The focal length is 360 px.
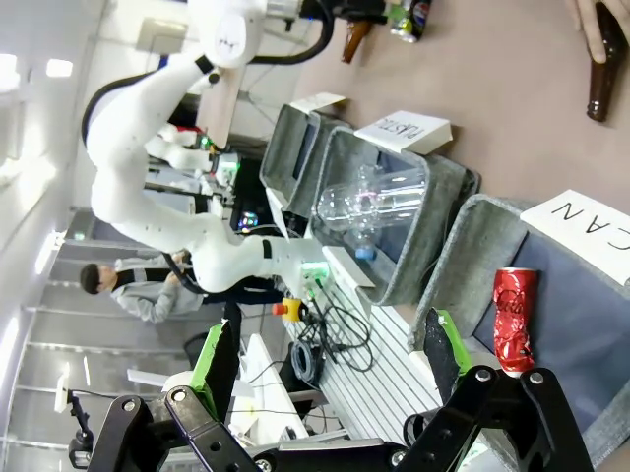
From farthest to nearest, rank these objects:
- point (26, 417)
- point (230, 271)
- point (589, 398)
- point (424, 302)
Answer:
point (26, 417) → point (230, 271) → point (424, 302) → point (589, 398)

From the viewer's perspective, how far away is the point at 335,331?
0.96 m

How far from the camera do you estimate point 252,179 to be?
1.96 metres

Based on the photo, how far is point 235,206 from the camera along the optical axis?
206.2 centimetres

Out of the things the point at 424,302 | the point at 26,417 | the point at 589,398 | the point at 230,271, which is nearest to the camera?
the point at 589,398

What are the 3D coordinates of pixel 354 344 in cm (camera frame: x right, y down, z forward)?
(11.8, 24.9, 88.2)

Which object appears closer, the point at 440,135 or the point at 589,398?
the point at 589,398

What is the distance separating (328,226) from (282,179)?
31.3 centimetres

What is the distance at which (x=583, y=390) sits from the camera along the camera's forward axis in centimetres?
27.0

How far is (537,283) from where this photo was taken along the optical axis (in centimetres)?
34.6

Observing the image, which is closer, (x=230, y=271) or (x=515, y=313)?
(x=515, y=313)

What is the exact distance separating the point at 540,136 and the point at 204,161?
1.93 metres

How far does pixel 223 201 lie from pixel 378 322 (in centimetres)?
145.2

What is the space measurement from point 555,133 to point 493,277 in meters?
0.20

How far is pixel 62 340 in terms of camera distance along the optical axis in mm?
3286

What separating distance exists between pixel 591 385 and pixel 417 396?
1.501 ft

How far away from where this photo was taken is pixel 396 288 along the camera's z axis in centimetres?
47.5

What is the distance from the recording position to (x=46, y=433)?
7.565ft

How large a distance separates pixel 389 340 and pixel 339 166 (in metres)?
0.39

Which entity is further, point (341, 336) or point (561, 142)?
point (341, 336)

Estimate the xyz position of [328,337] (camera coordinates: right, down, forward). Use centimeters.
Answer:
(5.6, 25.6, 98.6)

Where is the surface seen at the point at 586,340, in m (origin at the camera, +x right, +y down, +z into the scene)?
(0.282, 0.096, 0.277)

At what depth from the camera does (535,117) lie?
36.1 cm
